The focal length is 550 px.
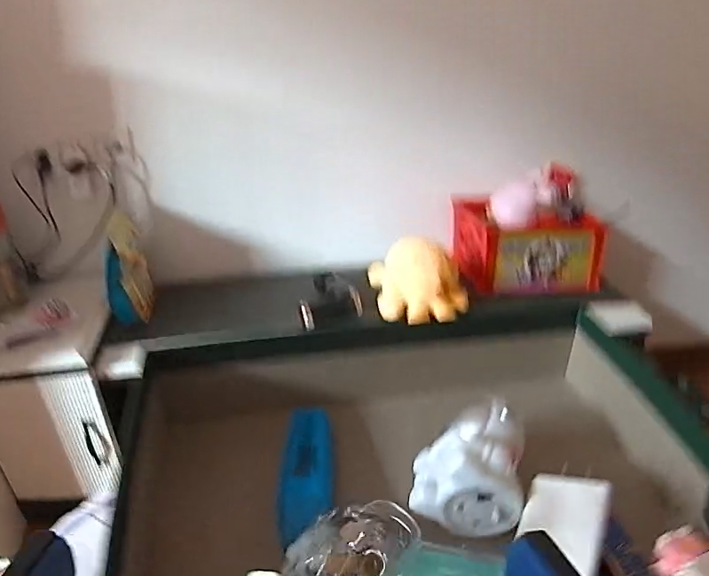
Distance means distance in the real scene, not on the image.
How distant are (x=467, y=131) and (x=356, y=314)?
1.774 ft

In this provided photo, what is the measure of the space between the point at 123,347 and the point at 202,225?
0.361 meters

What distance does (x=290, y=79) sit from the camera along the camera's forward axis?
44.57 inches

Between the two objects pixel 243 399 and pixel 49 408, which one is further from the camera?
pixel 49 408

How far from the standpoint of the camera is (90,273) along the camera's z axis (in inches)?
46.31

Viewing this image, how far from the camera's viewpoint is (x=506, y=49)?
118.5 cm

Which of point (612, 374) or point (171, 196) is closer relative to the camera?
point (612, 374)

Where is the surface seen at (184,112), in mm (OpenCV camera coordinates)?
(-356, -395, 1112)

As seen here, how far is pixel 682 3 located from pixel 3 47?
5.653 ft

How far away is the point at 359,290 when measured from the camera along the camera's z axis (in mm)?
1156

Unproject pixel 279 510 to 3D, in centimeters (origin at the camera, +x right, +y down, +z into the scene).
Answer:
(-3.4, 10.3, 23.6)

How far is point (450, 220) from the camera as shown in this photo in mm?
1330

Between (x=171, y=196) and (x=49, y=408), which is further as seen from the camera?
(x=171, y=196)

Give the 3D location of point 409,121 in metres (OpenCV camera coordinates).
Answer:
(0.131, -0.384, 1.217)

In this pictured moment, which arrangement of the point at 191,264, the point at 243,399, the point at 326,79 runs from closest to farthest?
the point at 243,399
the point at 326,79
the point at 191,264

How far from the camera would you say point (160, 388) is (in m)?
0.292

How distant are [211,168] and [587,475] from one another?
1069mm

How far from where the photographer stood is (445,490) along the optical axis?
0.223 meters

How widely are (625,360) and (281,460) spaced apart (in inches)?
8.17

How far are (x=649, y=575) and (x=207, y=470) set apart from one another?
0.754 feet

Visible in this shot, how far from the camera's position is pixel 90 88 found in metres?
1.042

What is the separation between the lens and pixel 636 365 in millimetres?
283

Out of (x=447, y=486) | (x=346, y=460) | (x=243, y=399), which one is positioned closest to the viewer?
(x=447, y=486)
